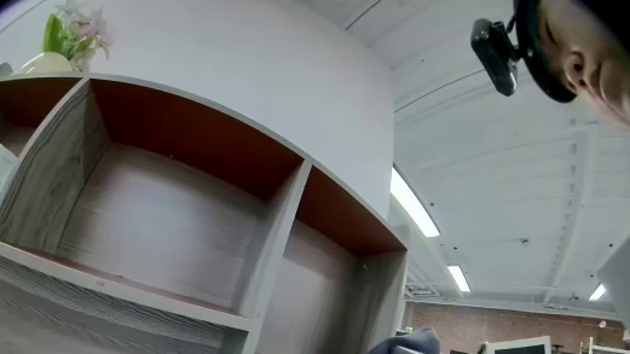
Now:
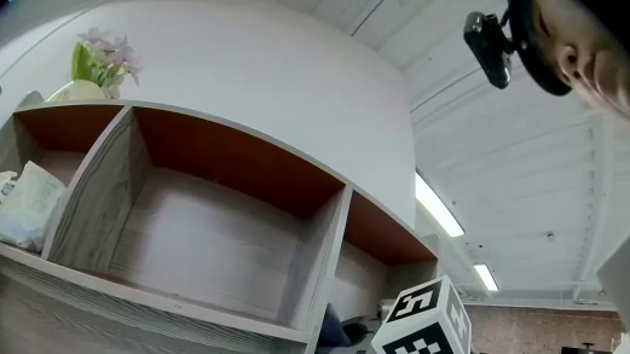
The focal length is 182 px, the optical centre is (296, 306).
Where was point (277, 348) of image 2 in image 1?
[227, 338]
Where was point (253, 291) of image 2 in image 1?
[205, 276]
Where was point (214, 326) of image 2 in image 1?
[160, 313]
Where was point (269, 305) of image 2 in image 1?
[221, 291]
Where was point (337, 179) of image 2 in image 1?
[296, 153]
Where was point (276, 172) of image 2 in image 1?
[232, 146]
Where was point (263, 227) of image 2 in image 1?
[219, 208]
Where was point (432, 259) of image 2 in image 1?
[401, 249]
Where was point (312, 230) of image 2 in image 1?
[270, 210]
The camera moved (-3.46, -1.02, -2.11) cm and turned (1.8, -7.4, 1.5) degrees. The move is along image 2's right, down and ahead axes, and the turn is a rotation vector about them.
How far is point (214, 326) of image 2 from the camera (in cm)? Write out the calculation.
Same point in image 1: (160, 313)
Lens distortion: too large to triangulate
Depth ≈ 26.7 cm
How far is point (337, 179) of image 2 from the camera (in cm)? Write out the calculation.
Same point in image 1: (296, 153)
Lens distortion: too large to triangulate
Depth ≈ 20.6 cm
